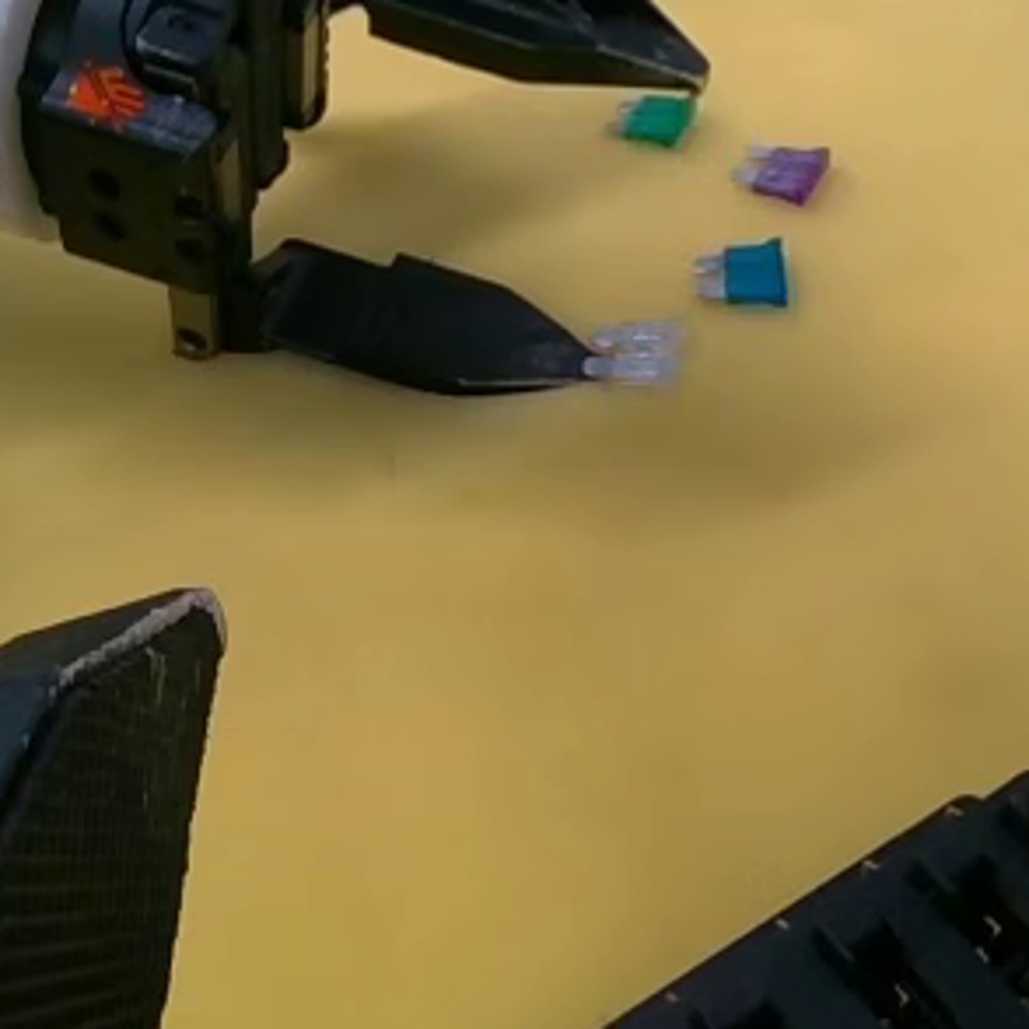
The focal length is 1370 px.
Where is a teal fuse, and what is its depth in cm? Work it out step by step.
Location: (747, 274)
Endpoints: (698, 273), (785, 273)
Apparent size = 785 − 698 = 87 px
True size ≈ 1.9 cm
Depth = focal length × true size / apparent size = 1370 × 1.9 / 87 = 29.9 cm
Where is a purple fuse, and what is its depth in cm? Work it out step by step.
Location: (778, 169)
Endpoints: (736, 176), (824, 176)
Apparent size = 824 − 736 = 88 px
True size ≈ 2.0 cm
Depth = focal length × true size / apparent size = 1370 × 2.0 / 88 = 31.1 cm
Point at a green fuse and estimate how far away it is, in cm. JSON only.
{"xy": [659, 117], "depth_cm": 33.3}
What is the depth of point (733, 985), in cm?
15.3
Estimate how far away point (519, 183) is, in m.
0.32
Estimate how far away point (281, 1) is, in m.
0.24
